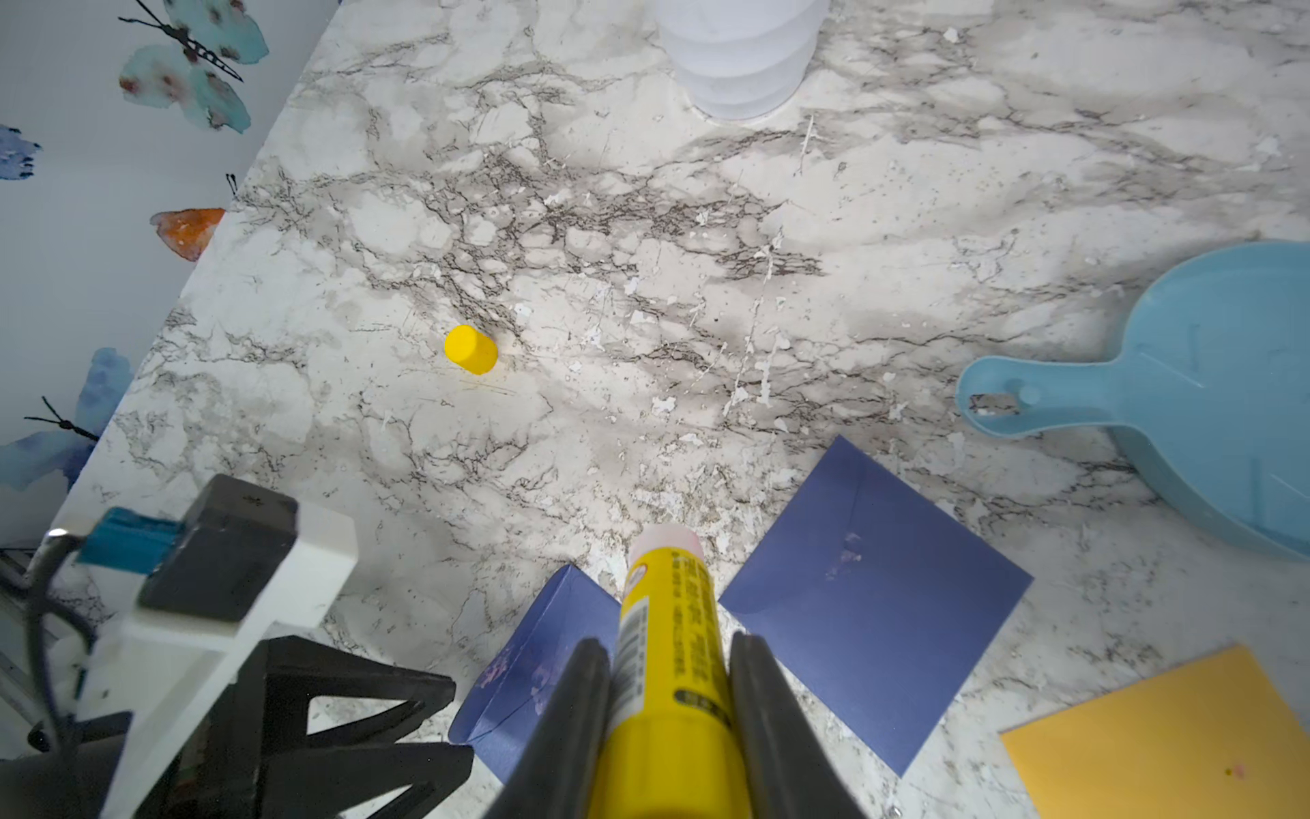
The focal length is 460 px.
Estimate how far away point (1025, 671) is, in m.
0.217
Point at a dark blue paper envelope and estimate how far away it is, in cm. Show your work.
Position in the image: (875, 592)
Endpoints: (809, 688), (940, 510)
Size in the image = √((940 − 809)² + (688 − 510)²) = 221 px
Actual size ≈ 11.0 cm
Distance from the camera = focal length × actual size / size in the image = 460 × 11.0 / 221 = 22.9 cm
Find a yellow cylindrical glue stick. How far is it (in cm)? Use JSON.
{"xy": [671, 772], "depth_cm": 6.0}
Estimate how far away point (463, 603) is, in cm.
28.7
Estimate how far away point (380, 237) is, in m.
0.391
